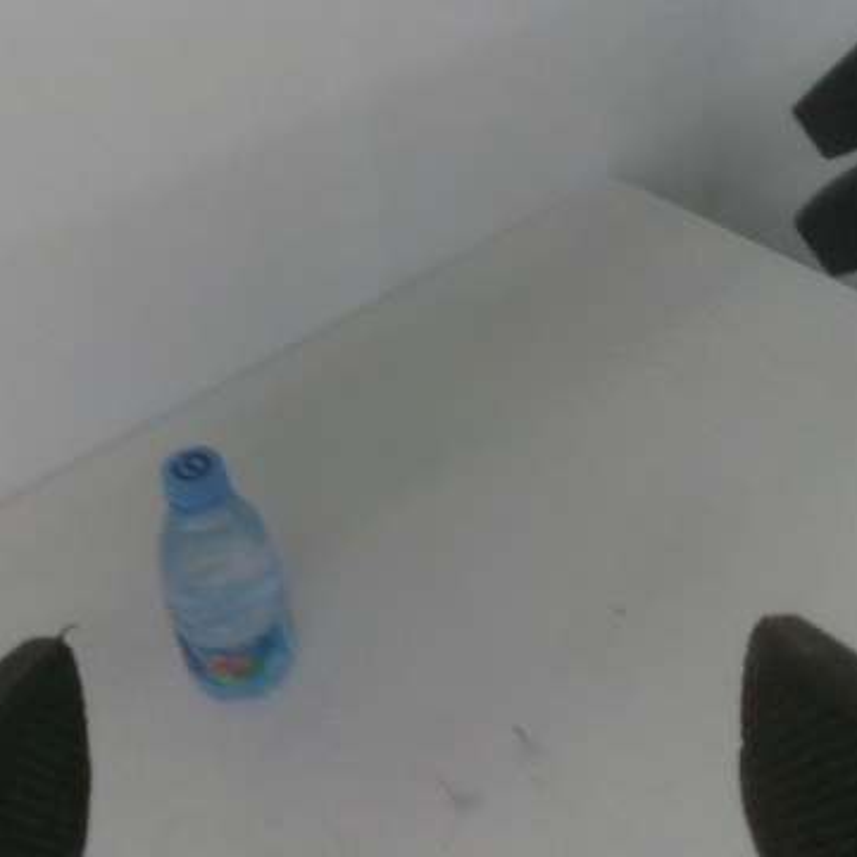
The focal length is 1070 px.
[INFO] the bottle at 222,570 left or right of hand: left
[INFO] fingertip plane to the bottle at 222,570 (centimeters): 37.6
